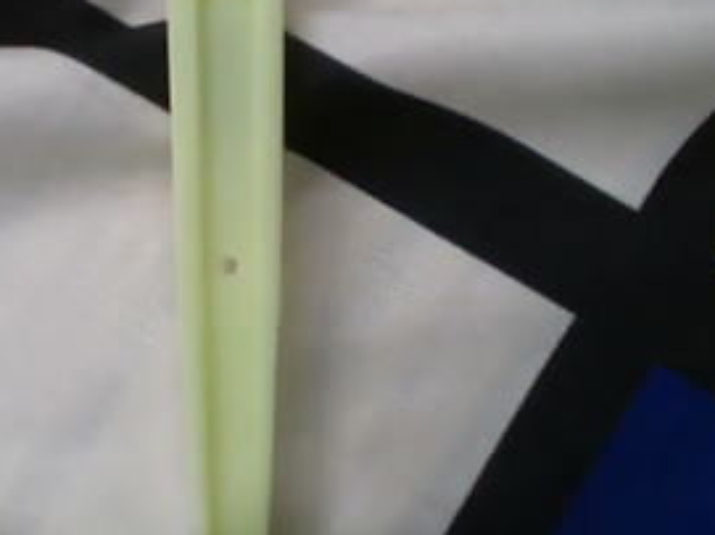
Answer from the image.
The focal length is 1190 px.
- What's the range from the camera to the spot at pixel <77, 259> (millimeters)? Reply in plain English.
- Somewhere near 197 millimeters.
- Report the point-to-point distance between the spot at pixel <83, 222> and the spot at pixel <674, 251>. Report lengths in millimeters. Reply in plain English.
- It comes to 100 millimeters.
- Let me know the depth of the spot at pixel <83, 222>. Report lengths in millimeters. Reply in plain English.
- It's about 197 millimeters away.
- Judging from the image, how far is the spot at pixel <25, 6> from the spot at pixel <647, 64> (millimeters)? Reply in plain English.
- Close to 106 millimeters.
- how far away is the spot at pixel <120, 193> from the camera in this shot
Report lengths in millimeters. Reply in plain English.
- The spot at pixel <120, 193> sits about 198 millimeters away.
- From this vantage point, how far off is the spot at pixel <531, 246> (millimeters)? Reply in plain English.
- It's 206 millimeters away.
